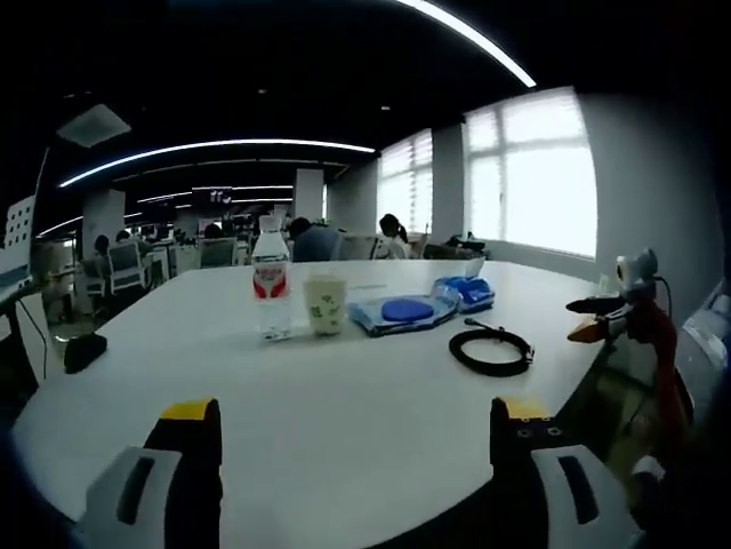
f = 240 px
[INFO] the surface at (347, 265) distance from the surface at (327, 252): 0.6 m
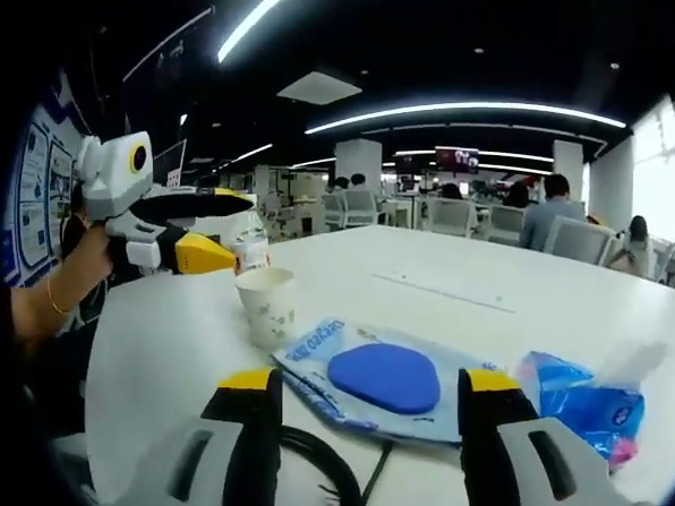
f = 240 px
[INFO] the surface at (541, 170) distance from the surface at (345, 209): 4.8 m
